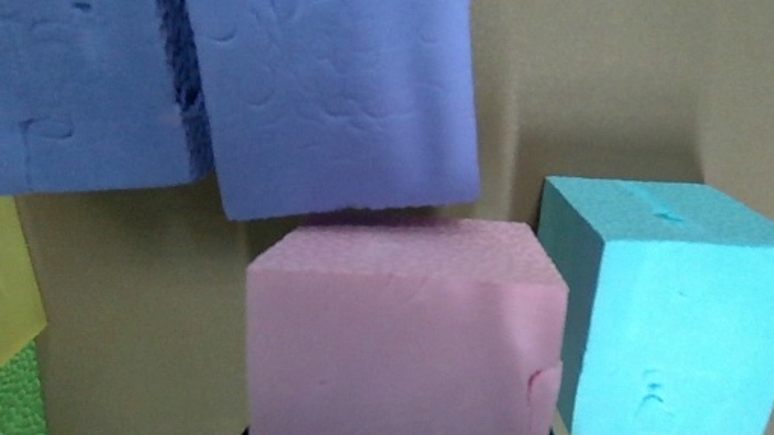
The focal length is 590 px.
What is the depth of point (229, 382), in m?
0.22
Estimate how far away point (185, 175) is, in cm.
12.8
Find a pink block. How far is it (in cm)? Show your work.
Pixel: (403, 337)
Endpoints: (250, 394), (556, 394)
Apparent size = 556 − 250 = 306 px
Real size ≈ 5.9 cm
Distance = focal length × real size ÷ apparent size = 590 × 5.9 ÷ 306 = 11.4 cm
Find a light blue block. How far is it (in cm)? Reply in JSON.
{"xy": [689, 287], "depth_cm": 15.1}
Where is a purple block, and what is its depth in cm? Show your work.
Pixel: (333, 44)
Endpoints: (204, 83), (470, 64)
Apparent size = √((470 − 204)² + (83 − 64)²) = 267 px
Real size ≈ 5.7 cm
Distance = focal length × real size ÷ apparent size = 590 × 5.7 ÷ 267 = 12.6 cm
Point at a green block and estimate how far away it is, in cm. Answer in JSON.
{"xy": [0, 423], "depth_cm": 19.0}
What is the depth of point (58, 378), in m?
0.21
